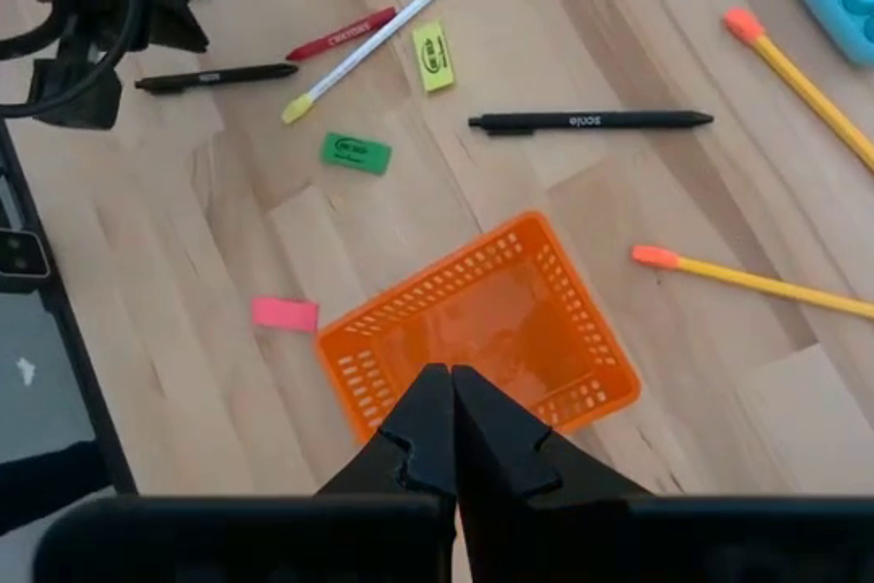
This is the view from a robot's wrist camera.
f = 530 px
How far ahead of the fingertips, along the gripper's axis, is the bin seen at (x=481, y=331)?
0.219 metres
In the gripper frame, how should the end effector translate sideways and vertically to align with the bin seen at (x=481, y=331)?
Right by 0.041 metres / down by 0.087 metres
